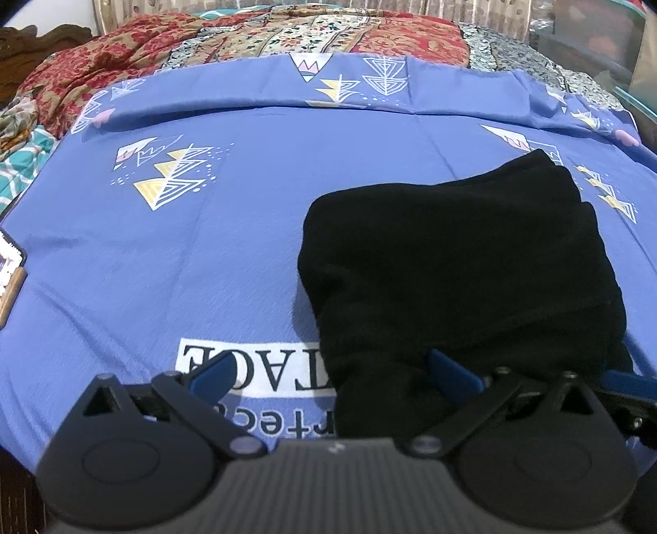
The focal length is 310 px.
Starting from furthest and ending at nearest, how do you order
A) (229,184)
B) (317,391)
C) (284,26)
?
(284,26), (229,184), (317,391)

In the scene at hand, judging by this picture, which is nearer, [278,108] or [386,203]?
[386,203]

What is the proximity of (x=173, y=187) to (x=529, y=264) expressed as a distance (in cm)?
32.5

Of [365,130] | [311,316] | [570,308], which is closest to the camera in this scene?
[570,308]

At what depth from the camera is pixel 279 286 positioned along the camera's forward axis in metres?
0.21

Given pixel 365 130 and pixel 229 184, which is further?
pixel 365 130

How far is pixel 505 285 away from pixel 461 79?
0.51 metres

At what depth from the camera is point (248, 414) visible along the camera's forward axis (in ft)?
0.51

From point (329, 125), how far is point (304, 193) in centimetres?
17.1

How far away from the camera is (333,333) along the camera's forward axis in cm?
13.4

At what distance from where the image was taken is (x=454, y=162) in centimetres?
32.8

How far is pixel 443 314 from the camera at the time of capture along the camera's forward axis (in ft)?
0.45

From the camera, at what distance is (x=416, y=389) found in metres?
0.12

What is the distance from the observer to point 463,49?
0.51 meters

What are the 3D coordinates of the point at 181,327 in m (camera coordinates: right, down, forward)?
(-0.105, 0.030, 0.186)

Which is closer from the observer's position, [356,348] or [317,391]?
[356,348]

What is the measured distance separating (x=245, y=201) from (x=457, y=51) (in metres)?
0.60

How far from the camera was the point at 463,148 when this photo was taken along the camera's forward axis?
35.4 cm

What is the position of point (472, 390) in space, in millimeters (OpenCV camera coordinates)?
(48, 38, 96)

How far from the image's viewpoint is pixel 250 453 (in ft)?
0.18

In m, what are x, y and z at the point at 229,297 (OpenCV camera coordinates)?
(-0.075, 0.010, 0.204)

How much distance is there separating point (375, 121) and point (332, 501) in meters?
0.45

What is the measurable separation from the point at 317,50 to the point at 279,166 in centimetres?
34.7
